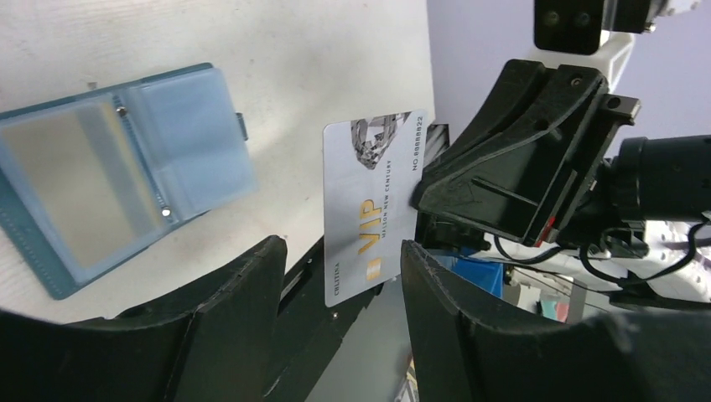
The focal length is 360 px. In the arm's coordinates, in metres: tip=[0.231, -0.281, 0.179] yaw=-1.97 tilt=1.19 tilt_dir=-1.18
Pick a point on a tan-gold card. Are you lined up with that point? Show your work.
Tan-gold card: at (79, 188)
Spot straight below the gripper: (322, 243)
Error right in the image ≈ -0.024 m
Error up in the image ≈ 0.016 m
Image right, in the arm's axes = (cos(yaw), sin(yaw)) = (cos(-1.97), sin(-1.97)) = (-0.389, -0.921)
Image up, in the arm's axes = (-sin(yaw), cos(yaw)) = (0.921, -0.389)
Move = error right × image right + error up × image up = -0.024 × (-0.389, -0.921) + 0.016 × (0.921, -0.389) = (0.024, 0.016) m
New position = tip + move = (0.231, -0.281) + (0.024, 0.016) = (0.255, -0.265) m
Distance to move = √(0.024² + 0.016²) = 0.029 m
Lined up (within 0.02 m)? 0.029 ≥ 0.02, so no
